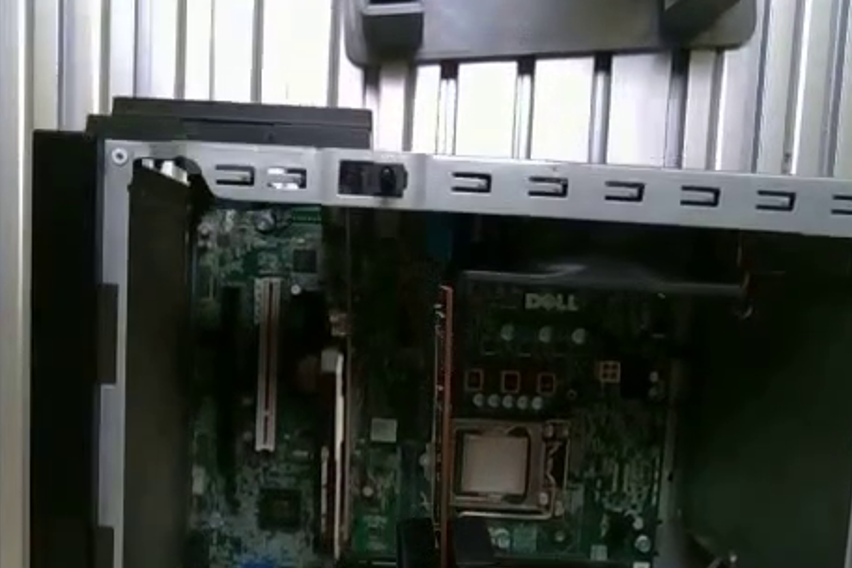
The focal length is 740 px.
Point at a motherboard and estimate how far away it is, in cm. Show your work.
Position in the image: (387, 376)
Opposite edges: (194, 407), (670, 425)
Span in pixels = √((670 - 194)² + (425 - 407)²) = 476 px
True span ≈ 24.6 cm
Distance from the camera = focal length × true span / span in pixels = 740 × 24.6 / 476 = 38.2 cm
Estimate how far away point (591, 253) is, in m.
0.232
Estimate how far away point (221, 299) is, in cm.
37.5
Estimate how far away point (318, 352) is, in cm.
37.2
